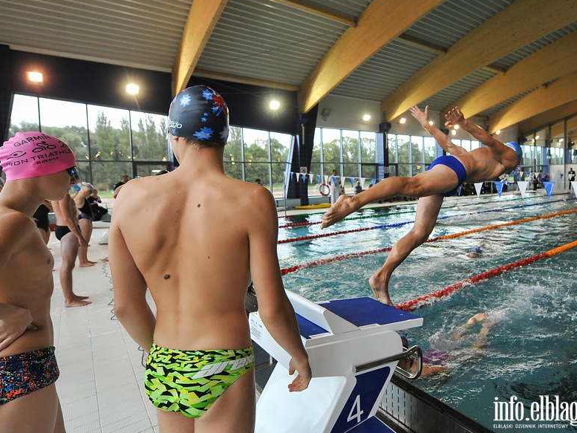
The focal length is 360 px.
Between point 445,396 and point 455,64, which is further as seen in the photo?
point 455,64

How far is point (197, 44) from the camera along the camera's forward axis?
30.9 ft

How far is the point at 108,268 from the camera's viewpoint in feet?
18.4

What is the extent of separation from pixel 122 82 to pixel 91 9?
283 cm

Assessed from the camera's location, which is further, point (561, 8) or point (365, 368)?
point (561, 8)

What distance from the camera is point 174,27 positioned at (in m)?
10.1

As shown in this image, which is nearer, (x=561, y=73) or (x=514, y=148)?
(x=514, y=148)

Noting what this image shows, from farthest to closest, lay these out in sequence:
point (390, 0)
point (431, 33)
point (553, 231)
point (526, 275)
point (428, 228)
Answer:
point (431, 33) → point (390, 0) → point (553, 231) → point (526, 275) → point (428, 228)

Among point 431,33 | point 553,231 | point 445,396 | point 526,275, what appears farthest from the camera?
point 431,33

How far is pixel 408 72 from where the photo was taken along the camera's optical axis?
52.0 ft

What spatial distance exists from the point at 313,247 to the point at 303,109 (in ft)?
30.8

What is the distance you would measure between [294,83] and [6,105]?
9.73 m

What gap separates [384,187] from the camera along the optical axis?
2.57 m

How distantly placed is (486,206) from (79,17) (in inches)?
570

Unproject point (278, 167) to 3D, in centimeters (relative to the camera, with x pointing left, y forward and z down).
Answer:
(47, 1561, -216)

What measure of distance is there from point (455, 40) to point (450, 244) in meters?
10.7

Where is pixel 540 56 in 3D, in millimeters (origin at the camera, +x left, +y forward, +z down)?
(-10509, 15216, -6710)

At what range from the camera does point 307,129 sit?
15429 mm

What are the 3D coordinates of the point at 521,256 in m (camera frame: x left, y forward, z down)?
(-3.62, 5.65, 0.62)

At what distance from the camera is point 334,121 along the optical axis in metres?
16.8

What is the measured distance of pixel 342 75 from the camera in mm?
12281

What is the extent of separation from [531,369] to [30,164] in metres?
3.00

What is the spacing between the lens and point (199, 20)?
8.98 m
